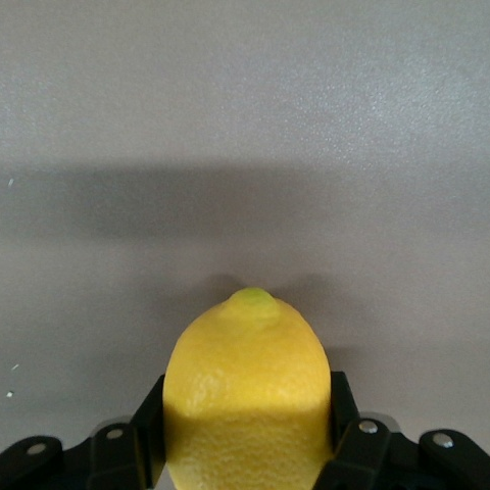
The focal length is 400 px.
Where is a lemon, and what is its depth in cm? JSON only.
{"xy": [247, 390], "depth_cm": 12.8}
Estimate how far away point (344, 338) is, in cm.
17.7
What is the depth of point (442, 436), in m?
0.106
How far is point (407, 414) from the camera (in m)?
0.186
